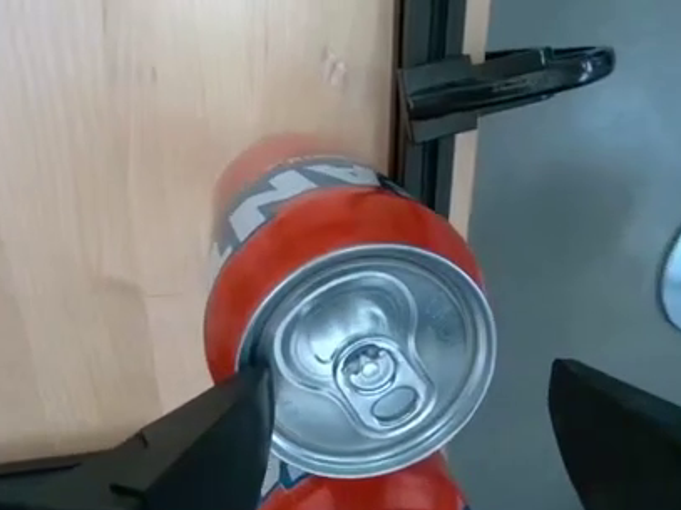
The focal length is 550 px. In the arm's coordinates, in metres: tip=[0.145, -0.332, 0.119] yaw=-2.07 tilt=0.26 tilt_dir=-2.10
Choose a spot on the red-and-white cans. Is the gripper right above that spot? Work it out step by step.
Red-and-white cans: at (353, 335)
Where the gripper would land: (384, 363)
Error right in the picture ≈ -0.007 m
Error up in the picture ≈ 0.006 m
Picture right, in the arm's axes = (cos(yaw), sin(yaw)) = (cos(-2.07), sin(-2.07)) = (-0.479, -0.878)
Picture up, in the arm's axes = (-sin(yaw), cos(yaw)) = (0.878, -0.479)
Move = error right * picture right + error up * picture up = -0.007 * (-0.479, -0.878) + 0.006 * (0.878, -0.479) = (0.009, 0.003) m
Target = tip + move = (0.145, -0.332) + (0.009, 0.003) = (0.154, -0.329) m
Length of the move = sqrt(0.009^2 + 0.003^2) = 0.009 m
Lined up (within 0.02 m)? 0.009 < 0.02, so yes
